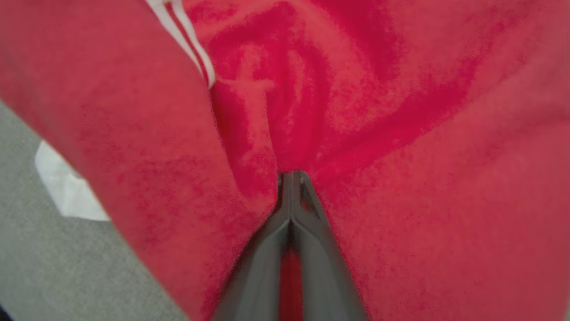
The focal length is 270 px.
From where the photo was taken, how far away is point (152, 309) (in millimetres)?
116

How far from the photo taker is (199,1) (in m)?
0.137

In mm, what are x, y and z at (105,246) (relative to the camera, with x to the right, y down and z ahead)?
(-86, 41, 126)

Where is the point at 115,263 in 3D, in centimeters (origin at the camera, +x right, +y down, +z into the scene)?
(-7.9, 4.8, 12.3)

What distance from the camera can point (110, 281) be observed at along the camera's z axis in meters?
0.122

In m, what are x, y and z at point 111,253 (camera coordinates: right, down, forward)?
(-0.082, 0.044, 0.125)

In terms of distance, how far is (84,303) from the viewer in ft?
0.400

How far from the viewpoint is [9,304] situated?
0.131 m

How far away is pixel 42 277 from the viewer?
129 mm

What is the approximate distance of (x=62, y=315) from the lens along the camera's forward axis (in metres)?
0.123

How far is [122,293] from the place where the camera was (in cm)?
12.0

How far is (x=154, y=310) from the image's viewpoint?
0.379 ft
